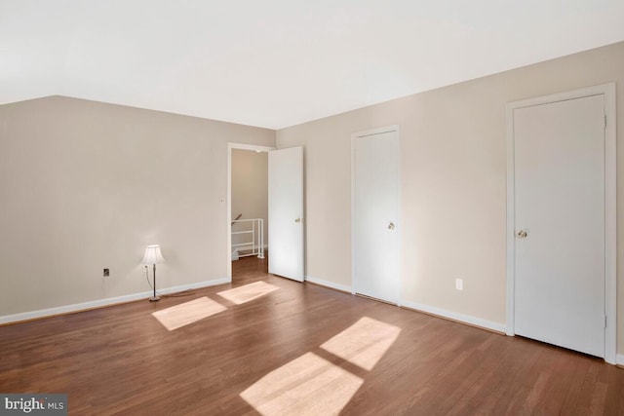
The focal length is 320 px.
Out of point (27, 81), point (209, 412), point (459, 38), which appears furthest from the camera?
point (27, 81)

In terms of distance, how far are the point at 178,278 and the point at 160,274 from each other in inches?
10.0

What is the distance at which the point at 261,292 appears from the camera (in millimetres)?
4391

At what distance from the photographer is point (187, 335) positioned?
300 centimetres

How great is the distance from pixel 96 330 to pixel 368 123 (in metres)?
3.79

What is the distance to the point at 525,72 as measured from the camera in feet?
9.39

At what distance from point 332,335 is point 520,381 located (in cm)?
147

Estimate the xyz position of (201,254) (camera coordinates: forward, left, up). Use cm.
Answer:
(465, 161, -68)

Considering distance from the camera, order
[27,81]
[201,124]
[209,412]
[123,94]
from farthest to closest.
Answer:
[201,124], [123,94], [27,81], [209,412]

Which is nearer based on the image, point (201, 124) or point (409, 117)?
point (409, 117)

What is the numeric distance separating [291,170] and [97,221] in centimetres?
266

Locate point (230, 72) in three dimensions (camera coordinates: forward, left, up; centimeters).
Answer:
(291, 74, 124)

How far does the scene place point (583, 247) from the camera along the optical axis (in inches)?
101

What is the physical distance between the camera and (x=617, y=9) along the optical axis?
198cm

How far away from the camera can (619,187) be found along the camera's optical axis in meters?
2.41

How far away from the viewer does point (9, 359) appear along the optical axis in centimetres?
256

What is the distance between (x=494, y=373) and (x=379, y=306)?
1.58m

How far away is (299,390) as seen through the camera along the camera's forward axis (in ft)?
7.00

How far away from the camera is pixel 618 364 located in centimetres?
241

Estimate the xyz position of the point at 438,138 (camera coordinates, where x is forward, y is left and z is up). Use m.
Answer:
(3.42, -1.36, 0.74)

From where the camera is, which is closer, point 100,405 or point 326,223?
point 100,405

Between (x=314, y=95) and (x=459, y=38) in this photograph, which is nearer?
(x=459, y=38)

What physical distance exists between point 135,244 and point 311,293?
2378 mm
